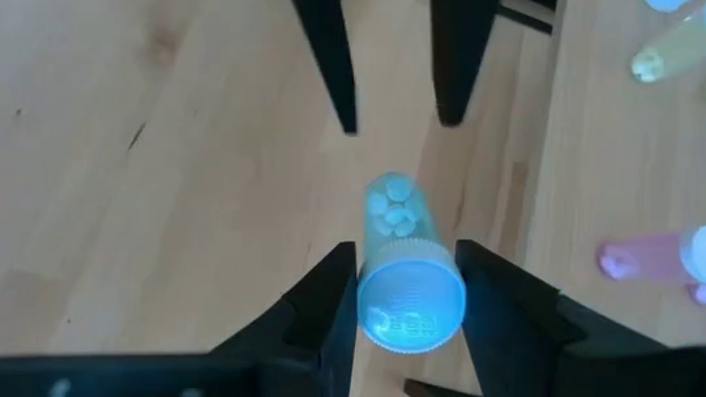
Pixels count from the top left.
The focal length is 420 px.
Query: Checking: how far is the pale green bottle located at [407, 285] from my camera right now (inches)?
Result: Roughly 3.7 inches.
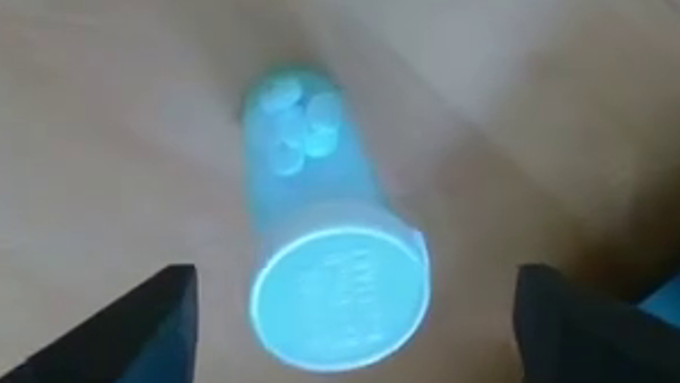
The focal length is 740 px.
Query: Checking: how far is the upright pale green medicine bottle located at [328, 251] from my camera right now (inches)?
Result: Roughly 4.3 inches.
